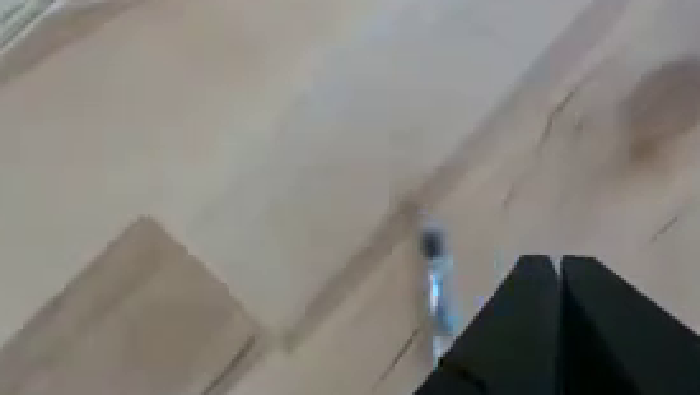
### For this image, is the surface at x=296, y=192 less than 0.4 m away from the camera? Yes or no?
yes

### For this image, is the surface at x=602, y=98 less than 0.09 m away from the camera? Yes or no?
no

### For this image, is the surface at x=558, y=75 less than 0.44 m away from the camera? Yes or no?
yes

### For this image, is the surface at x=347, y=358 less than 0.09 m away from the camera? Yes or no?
no

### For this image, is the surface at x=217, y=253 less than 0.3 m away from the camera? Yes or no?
yes

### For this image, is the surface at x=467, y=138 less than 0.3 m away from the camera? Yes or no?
yes

